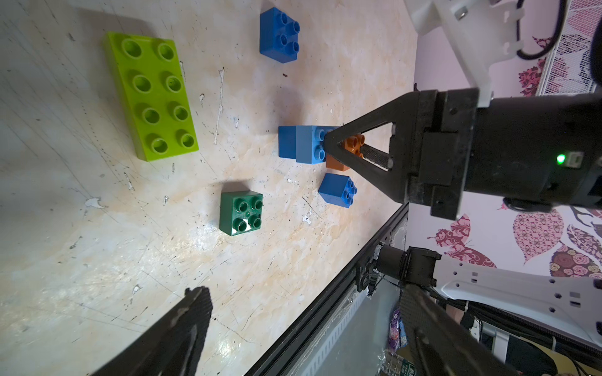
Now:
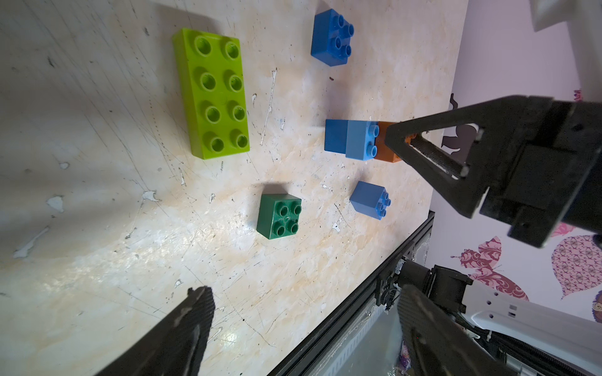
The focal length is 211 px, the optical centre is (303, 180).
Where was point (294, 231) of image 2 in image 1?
[258, 226]
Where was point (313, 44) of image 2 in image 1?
[261, 43]
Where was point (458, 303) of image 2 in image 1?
[430, 278]
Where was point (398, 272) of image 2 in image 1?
[376, 257]
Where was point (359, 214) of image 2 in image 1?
[330, 205]
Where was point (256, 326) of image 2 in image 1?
[230, 323]
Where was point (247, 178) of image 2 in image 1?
[203, 178]
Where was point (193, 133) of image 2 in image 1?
[135, 137]
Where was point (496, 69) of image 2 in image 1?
[451, 58]
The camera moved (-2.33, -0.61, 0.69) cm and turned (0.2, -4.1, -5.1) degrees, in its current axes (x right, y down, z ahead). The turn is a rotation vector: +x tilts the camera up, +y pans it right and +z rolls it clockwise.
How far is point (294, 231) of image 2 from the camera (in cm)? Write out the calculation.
In image 1: (258, 226)
Lens distortion: small
Corrected for the turn = (258, 226) rotated by (-0.2, 4.1, 5.1) degrees = (270, 223)
Shift in x = 270 - 294 = -24 px
Pixels from centre = 270 - 303 = -33 px
Depth = (focal length · move right - pixels from centre · move ahead) / shift = (211 · (-2.33) - (-33) · 0.69) / (-24) = (-491.63 - (-22.77)) / (-24) = -468.86 / (-24) = 19.5 cm
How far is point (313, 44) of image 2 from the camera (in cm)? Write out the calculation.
In image 1: (261, 43)
Lens distortion: small, but non-square pixels can throw off triangulation
Depth by eye ≈ 18.9 cm
